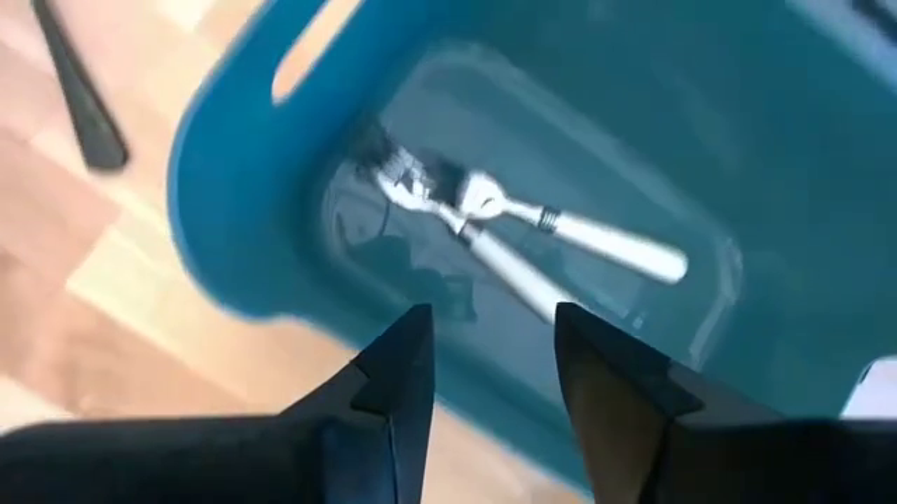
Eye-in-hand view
Question: In tool terms, how much left/right and up/down until the tool tip points at the darker teal bin seen at (683,118)? Round it.
Answer: 4 inches right, then 2 inches up

Question: What distance is the pale handle seen at (652,258) from the robot's fingertips? Round it.
Answer: 7 inches

Question: How deep is the darker teal bin seen at (683,118) relative to the fingertips, in the gripper's pointing direction? Round it.
Answer: 5 inches

